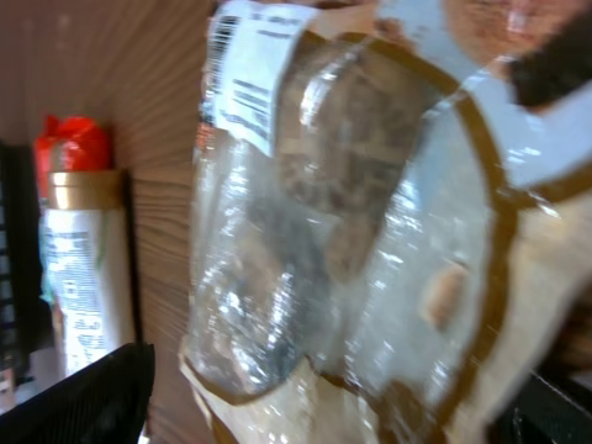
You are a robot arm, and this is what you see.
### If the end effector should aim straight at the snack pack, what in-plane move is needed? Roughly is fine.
right 0.02 m / up 0.05 m

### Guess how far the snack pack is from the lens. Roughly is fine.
0.09 m

